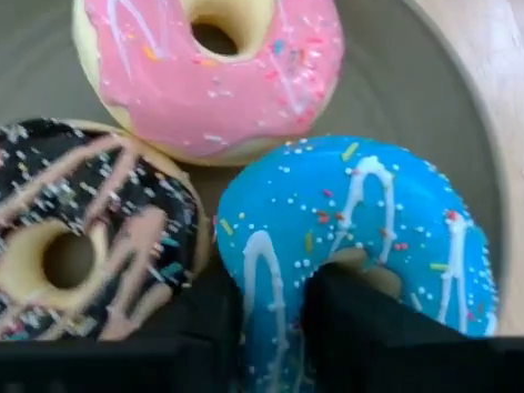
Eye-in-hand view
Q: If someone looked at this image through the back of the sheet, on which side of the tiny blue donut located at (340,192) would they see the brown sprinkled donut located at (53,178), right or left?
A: Right.
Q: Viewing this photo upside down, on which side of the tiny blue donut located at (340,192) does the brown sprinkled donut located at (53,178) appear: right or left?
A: Right.
